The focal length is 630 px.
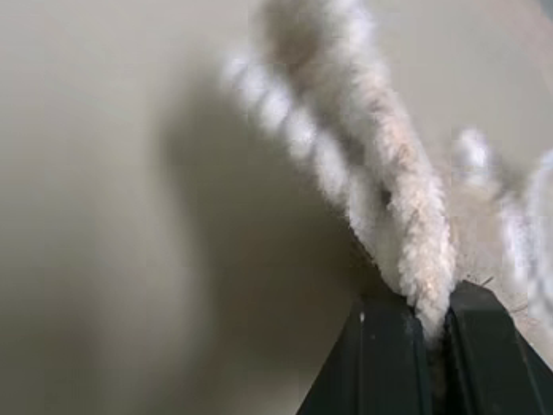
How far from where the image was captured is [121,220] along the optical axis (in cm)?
13.1

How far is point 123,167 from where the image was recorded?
0.139m

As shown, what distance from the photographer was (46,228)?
0.390ft

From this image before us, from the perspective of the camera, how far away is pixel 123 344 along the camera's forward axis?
11.6 cm

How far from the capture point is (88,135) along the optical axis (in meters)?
0.137

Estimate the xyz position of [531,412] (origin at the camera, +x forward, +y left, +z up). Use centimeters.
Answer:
(6.2, -2.7, -2.2)

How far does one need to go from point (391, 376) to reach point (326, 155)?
0.137 ft

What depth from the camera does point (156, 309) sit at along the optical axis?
125 millimetres

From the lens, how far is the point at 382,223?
89mm

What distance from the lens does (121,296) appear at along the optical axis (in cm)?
12.1

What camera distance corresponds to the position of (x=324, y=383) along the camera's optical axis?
0.228 ft

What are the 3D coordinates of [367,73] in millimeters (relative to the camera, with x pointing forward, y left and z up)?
(99, -15, 21)

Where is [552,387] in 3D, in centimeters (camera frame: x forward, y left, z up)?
(6.6, -3.1, -2.0)
